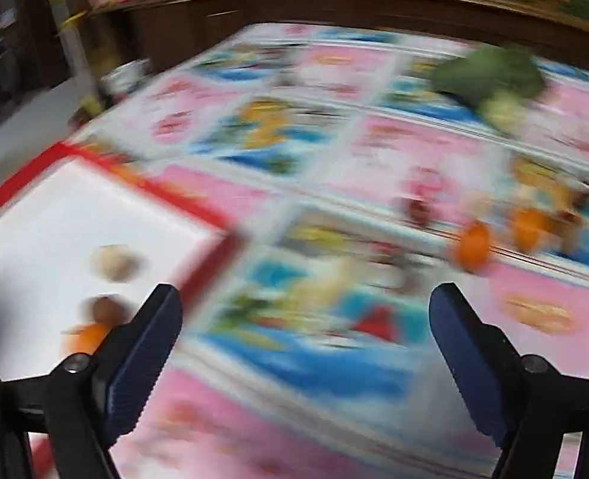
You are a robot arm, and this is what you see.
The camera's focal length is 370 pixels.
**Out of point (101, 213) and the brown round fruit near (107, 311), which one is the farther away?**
Point (101, 213)

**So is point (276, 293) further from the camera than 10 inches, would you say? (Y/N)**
N

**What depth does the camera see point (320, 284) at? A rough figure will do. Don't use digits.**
Nine inches

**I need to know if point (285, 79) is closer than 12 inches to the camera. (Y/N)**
N

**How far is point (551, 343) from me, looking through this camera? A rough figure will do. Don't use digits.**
Seven inches

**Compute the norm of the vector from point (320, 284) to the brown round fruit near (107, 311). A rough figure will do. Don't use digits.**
Five inches

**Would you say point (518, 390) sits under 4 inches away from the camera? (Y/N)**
Y

